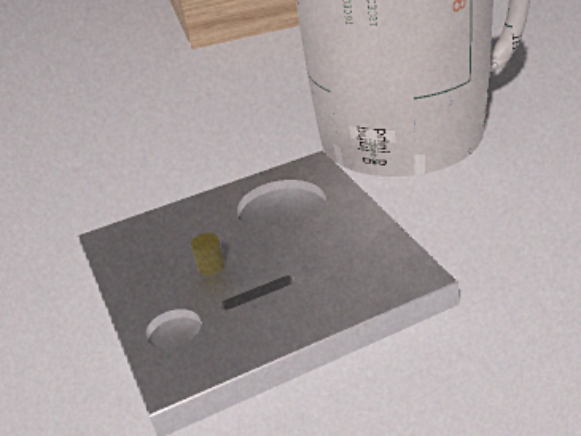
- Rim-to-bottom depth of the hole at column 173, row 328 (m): 0.004
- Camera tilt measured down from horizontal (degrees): 35
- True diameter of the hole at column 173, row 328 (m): 0.019
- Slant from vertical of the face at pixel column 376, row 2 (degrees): 0
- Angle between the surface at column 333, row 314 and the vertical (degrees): 90
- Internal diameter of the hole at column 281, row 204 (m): 0.038
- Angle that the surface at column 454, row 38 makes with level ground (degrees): 89
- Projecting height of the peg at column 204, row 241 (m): 0.012
